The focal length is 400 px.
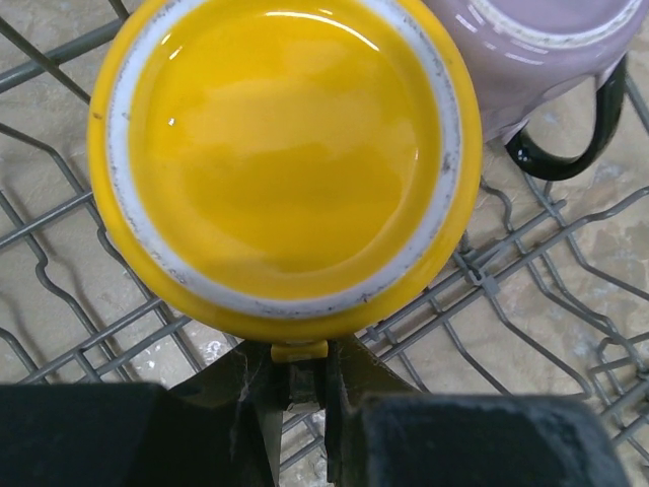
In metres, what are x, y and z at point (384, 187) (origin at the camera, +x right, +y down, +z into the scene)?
(0.011, -0.012, 0.078)

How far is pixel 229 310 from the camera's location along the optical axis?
75mm

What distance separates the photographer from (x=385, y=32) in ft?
0.249

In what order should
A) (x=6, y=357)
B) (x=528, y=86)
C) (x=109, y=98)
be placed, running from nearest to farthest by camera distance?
1. (x=109, y=98)
2. (x=528, y=86)
3. (x=6, y=357)

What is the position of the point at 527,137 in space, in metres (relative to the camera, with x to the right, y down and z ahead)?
(0.096, -0.053, 0.189)

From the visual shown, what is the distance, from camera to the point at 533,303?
21.8 centimetres

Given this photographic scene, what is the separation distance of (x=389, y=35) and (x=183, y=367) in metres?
0.171

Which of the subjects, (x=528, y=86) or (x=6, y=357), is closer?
(x=528, y=86)

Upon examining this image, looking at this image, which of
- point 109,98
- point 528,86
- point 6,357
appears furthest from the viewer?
point 6,357

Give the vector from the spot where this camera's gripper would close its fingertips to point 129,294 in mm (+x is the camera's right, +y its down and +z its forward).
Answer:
(-86, -2, 36)

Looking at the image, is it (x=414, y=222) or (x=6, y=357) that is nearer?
(x=414, y=222)

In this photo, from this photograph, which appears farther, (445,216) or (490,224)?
(490,224)

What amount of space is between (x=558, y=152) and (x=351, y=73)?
0.623 ft

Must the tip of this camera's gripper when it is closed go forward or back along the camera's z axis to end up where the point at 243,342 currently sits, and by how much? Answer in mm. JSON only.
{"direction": "back", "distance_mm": 44}

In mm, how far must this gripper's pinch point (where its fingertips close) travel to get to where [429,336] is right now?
89

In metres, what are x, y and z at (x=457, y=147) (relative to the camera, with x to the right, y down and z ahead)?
(0.024, -0.019, 0.075)

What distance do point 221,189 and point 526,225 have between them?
0.598ft

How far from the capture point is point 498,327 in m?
0.215

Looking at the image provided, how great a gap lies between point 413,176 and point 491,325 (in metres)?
0.164

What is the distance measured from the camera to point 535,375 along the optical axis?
0.716 feet

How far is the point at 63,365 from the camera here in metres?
0.179

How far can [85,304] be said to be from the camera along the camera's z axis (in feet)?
0.596

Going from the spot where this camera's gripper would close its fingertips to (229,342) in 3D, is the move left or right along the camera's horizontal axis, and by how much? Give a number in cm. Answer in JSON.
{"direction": "left", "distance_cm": 4.0}

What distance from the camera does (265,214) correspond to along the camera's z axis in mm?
78

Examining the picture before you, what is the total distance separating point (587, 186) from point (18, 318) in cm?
30.0

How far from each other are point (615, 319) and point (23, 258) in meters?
0.311

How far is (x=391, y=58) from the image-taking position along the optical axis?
0.078 metres
